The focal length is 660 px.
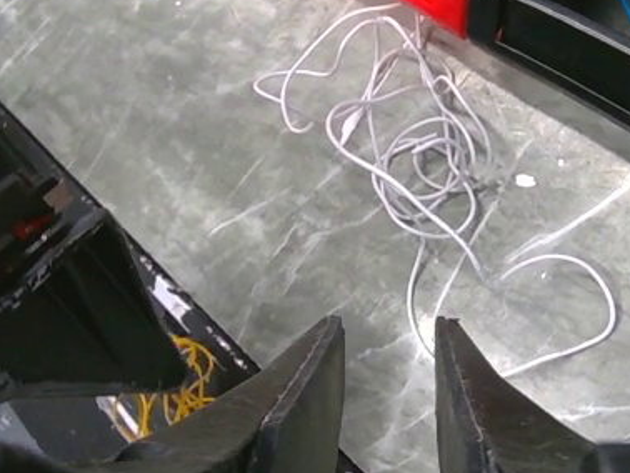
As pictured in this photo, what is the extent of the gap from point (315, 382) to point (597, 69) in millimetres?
152

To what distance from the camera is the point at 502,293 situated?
244 mm

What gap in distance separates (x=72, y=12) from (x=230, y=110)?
16.4 centimetres

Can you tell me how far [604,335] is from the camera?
0.220 metres

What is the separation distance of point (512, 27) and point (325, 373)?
0.513 feet

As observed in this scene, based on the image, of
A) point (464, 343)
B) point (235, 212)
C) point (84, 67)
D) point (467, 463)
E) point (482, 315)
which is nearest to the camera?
point (467, 463)

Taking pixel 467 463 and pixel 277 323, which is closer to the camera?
pixel 467 463

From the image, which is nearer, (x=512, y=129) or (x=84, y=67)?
(x=512, y=129)

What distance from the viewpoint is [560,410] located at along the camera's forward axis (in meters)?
0.223

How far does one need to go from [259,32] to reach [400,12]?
0.269ft

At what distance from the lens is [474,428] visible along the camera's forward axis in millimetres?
82

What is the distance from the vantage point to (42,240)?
0.725 feet

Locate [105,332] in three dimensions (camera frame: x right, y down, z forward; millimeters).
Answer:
(-72, 34, 239)

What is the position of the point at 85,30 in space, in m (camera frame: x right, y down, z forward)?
(-0.138, -0.126, 0.427)

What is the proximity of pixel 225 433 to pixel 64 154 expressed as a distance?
0.366 m

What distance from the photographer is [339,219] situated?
11.56 inches

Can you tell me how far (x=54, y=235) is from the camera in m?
0.223

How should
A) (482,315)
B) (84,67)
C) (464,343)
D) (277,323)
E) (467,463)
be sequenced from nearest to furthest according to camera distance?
(467,463)
(464,343)
(482,315)
(277,323)
(84,67)

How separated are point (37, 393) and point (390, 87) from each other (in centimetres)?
18.2

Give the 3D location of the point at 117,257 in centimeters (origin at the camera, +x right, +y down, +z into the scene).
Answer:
(-6.8, 0.8, 24.3)

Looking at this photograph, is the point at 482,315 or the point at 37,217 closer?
the point at 37,217

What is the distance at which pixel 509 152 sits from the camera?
253mm

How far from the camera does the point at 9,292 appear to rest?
0.204 metres
